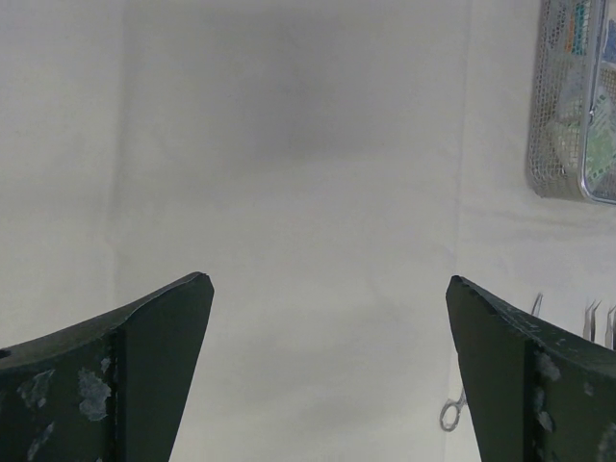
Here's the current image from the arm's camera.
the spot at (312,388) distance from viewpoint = 348 millimetres
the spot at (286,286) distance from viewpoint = 333 millimetres
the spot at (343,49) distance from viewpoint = 332 millimetres
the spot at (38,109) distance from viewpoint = 273 millimetres
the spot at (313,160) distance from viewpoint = 332 millimetres
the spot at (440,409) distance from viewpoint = 392 millimetres
